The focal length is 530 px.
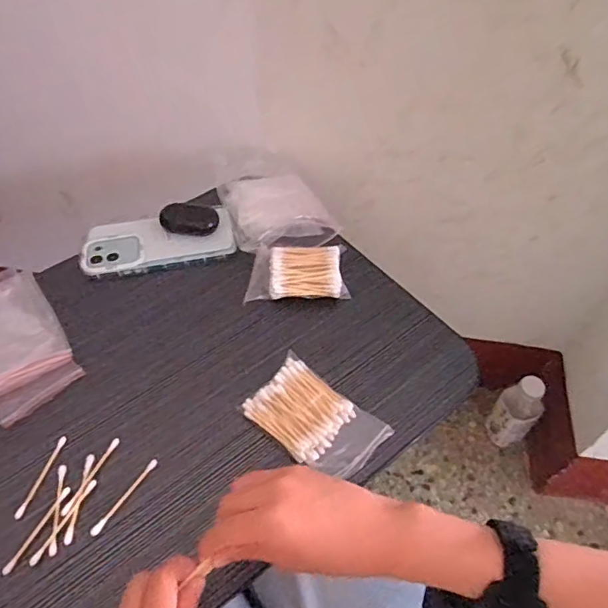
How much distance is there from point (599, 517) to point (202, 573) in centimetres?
80.3

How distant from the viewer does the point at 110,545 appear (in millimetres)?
406

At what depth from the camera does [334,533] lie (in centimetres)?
31.3

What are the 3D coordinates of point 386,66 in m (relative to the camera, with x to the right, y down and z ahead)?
(0.091, -0.262, 0.580)

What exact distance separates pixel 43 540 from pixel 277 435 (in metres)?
0.196

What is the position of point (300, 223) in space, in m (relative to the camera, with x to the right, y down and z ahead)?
(-0.004, -0.092, 0.599)

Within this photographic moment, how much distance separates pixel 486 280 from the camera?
815mm

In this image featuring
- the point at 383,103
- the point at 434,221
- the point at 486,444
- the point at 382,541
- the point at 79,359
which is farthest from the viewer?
the point at 486,444

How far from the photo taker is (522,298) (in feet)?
2.693

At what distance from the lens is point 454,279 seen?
832mm

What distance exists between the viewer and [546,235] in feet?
2.316

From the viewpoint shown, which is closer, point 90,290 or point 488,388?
point 90,290

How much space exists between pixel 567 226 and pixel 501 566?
0.498 m

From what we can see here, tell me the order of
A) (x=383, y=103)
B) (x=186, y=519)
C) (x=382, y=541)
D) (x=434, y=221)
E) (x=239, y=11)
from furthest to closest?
(x=434, y=221), (x=383, y=103), (x=239, y=11), (x=186, y=519), (x=382, y=541)

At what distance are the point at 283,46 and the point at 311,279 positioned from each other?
25.7cm

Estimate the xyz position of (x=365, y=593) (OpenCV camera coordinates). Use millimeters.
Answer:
(49, 230, 419)

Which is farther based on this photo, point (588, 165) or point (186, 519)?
point (588, 165)

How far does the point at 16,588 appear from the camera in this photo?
38.5 cm

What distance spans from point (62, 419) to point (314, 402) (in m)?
0.224

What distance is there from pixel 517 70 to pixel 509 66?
11 mm

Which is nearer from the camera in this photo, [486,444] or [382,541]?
[382,541]

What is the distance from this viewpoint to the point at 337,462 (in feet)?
1.415

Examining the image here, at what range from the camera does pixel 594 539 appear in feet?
2.831
